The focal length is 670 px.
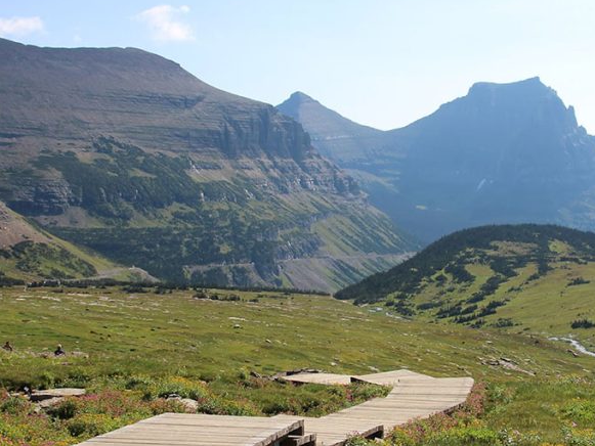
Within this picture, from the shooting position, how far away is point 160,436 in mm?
13584

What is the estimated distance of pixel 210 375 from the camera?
3113 centimetres

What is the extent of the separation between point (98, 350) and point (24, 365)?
83.7 ft

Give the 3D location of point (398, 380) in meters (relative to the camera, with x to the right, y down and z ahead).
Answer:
(4.99, 7.77, 32.05)

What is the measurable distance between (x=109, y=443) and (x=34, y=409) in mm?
9456

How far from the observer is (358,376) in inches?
1247

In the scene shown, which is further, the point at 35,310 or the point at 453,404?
the point at 35,310

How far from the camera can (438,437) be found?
58.0ft

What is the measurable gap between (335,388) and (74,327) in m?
45.8

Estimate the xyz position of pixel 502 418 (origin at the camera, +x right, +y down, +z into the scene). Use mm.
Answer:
(7694, 7395, 23973)

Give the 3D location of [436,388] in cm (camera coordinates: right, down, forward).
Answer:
(626, 747, 2911)

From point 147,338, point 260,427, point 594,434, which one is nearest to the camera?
point 260,427

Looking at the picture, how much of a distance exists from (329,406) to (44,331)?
4450 centimetres

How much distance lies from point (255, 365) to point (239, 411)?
33.1 meters

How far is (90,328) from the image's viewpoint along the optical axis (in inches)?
2677

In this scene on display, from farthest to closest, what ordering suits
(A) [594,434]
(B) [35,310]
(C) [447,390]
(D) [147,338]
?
(B) [35,310]
(D) [147,338]
(C) [447,390]
(A) [594,434]

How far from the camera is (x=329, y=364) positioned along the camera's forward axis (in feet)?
208

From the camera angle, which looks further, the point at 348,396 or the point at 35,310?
the point at 35,310

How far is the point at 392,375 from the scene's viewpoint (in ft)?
111

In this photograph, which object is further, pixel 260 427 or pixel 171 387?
pixel 171 387

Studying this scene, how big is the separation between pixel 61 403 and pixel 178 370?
10.9m

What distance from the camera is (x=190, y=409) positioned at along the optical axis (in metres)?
21.4

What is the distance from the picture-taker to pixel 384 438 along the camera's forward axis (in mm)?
18609
